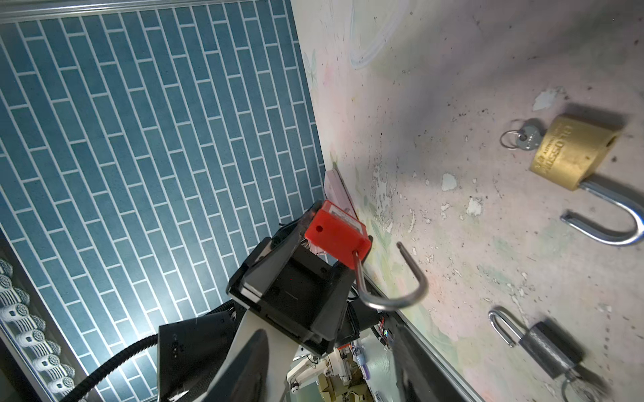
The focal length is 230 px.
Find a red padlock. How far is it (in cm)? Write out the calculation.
Pixel: (336, 232)
Edges: (313, 217), (366, 253)
Apparent size = √((366 − 313)² + (253 − 217)²) = 64 px
Real size ≈ 4.0 cm
Depth = focal length × real size ÷ apparent size = 230 × 4.0 ÷ 64 = 14.4 cm
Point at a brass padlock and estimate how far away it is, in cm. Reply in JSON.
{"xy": [578, 143], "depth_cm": 12.7}
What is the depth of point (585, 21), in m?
0.119
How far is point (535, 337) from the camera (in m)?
0.177
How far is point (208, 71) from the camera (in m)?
0.625
